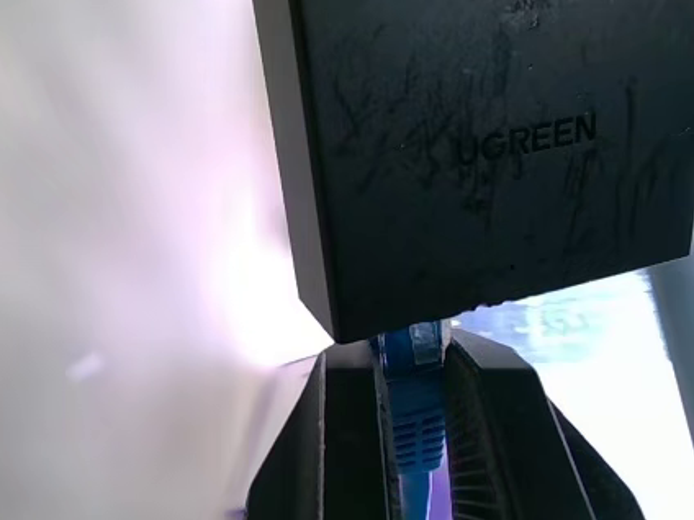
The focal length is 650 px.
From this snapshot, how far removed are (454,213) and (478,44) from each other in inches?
0.73

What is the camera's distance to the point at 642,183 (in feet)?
0.282

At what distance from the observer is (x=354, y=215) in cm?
7.4

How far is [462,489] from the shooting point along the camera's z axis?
7.3cm

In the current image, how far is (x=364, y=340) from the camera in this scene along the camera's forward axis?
0.086 metres

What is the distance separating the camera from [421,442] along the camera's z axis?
9.0 centimetres

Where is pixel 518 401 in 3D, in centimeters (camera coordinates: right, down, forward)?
(1.9, 1.6, 7.3)

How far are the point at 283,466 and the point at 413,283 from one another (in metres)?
0.027

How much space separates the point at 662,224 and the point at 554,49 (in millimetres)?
29

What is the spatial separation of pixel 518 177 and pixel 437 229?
1.1 cm

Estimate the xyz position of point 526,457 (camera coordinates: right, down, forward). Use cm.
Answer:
(1.8, 2.0, 6.7)

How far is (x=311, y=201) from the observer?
0.072m

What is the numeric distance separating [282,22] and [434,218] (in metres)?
0.028

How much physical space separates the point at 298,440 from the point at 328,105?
1.42 inches

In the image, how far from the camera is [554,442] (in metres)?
0.069

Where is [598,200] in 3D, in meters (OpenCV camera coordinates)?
(0.031, -0.007, 0.084)

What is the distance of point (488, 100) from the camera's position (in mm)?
75

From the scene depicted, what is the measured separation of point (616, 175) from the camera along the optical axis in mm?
84
